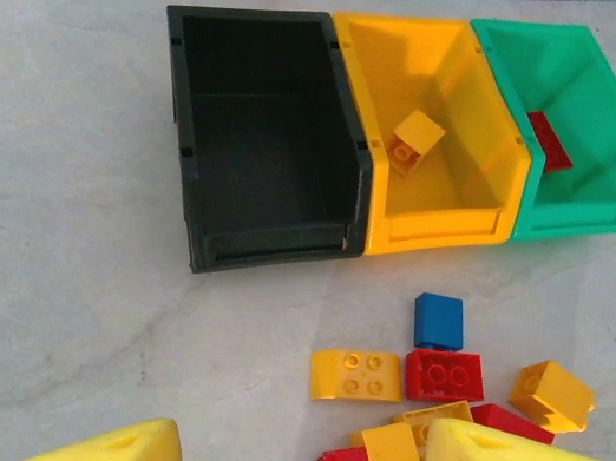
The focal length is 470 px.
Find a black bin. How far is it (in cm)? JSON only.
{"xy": [272, 238], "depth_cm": 31.2}
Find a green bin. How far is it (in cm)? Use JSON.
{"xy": [572, 216], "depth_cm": 36.9}
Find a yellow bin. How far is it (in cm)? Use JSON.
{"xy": [437, 225], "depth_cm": 33.8}
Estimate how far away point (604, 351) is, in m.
0.372
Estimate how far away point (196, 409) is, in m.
0.295
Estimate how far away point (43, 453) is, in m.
0.276
